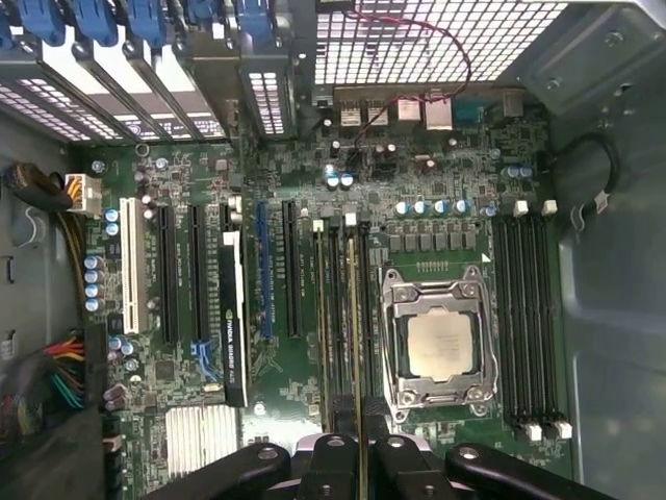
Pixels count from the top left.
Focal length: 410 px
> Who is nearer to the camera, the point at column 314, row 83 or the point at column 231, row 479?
the point at column 231, row 479
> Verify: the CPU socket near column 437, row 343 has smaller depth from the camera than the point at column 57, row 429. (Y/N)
N
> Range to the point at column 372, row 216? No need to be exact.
about 0.28 m
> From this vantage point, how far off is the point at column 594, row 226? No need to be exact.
about 0.26 m
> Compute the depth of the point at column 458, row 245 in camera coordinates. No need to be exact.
about 0.28 m
